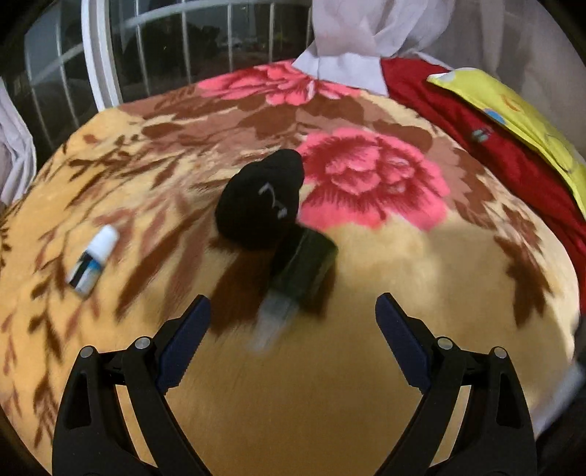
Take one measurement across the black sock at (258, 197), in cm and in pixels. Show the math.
Actual span ≈ 5.2 cm
Edge pixels: (222, 191), (298, 205)
Span in the image = √((298 - 222)² + (205 - 191)²) = 77 px
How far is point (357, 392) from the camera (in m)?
0.10
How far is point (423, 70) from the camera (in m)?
0.32
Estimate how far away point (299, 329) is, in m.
0.13
